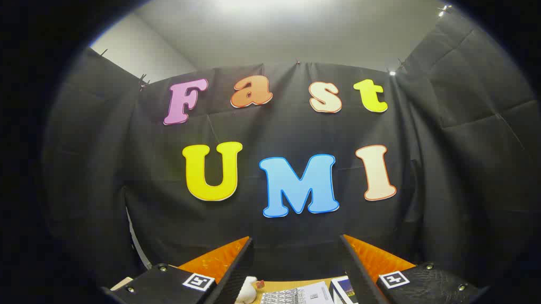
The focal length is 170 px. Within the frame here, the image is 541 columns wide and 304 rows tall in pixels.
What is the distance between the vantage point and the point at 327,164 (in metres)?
0.773

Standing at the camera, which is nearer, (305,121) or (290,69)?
(305,121)

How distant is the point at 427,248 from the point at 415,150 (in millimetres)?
574

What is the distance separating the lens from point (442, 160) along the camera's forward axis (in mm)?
478

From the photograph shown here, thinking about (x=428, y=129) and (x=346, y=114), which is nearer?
(x=428, y=129)

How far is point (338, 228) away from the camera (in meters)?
0.665

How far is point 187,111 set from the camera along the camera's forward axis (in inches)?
38.20

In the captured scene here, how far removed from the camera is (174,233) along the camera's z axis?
0.737 meters

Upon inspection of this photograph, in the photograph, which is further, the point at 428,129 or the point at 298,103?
the point at 298,103

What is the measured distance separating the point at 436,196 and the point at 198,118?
1300mm

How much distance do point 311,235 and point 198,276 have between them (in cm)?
73.2

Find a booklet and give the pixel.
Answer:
[297,301]

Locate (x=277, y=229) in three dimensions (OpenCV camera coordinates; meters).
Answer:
(0.023, 0.394, 0.700)

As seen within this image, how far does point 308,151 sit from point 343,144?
18.2 centimetres

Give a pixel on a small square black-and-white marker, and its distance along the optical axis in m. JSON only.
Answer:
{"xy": [199, 281], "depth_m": 0.060}

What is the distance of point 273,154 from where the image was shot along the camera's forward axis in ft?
2.695

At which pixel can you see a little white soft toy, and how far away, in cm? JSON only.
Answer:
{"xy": [246, 292], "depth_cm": 39.5}

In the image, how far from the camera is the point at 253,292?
1.376 ft

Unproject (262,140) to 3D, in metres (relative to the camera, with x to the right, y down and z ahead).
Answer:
(-0.041, -0.066, 0.852)

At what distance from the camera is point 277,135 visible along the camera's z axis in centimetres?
85.1
